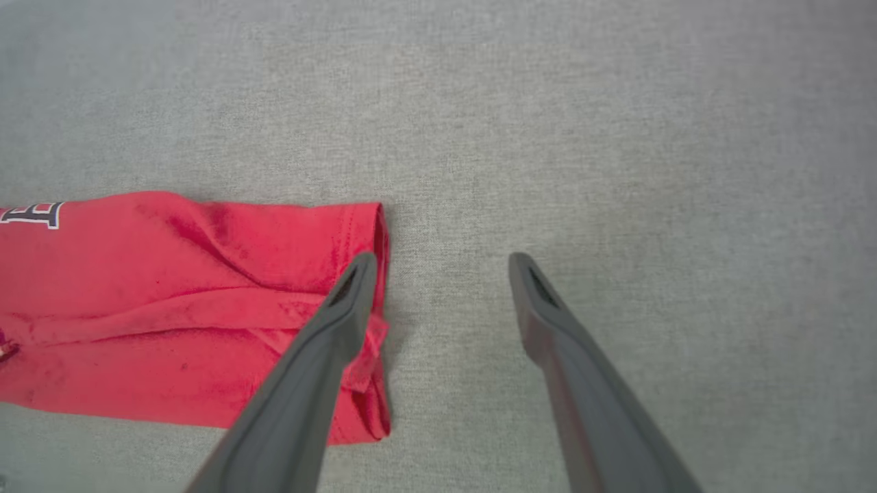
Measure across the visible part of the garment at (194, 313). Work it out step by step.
True size ≈ 12.4 cm
Edge pixels: (189, 424), (200, 203)
Size in pixels = √((200 − 189)² + (424 − 203)²) = 221 px
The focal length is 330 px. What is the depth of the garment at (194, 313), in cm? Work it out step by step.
Depth = focal length × true size ÷ size in pixels = 330 × 12.4 ÷ 221 = 18.5 cm
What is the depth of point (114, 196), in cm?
20.4
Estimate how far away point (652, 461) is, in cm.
5.1
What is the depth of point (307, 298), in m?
0.163
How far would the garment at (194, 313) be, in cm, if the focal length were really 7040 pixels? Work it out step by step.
Depth = focal length × true size ÷ size in pixels = 7040 × 12.4 ÷ 221 = 395.0 cm
